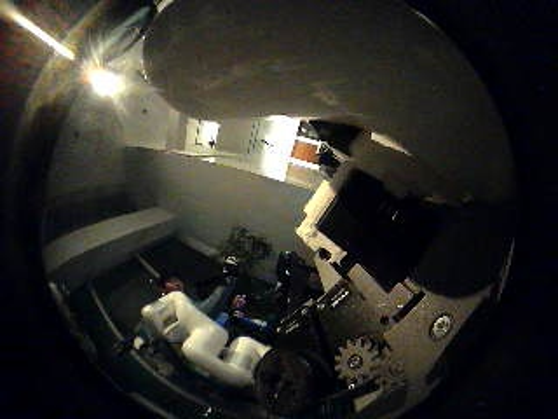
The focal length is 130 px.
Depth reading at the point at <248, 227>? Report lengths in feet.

Approx. 7.2 feet

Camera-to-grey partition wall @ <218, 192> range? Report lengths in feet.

Approx. 7.0 feet

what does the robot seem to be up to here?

hard to tell, no clear task showing

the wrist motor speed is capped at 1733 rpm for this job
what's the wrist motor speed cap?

1733 rpm

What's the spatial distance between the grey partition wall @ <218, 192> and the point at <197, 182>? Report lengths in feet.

Approx. 1.7 feet

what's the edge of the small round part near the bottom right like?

it has teeth all the way around, like a gear.

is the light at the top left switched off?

no, it's shining brightly.

